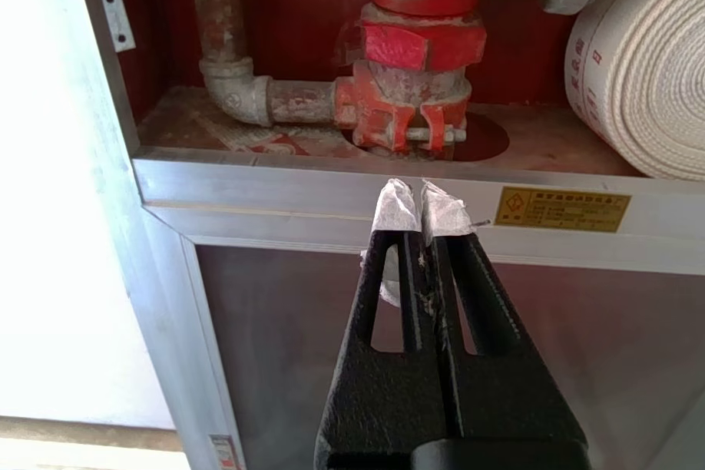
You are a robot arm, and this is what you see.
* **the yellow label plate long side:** 93 mm
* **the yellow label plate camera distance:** 370 mm
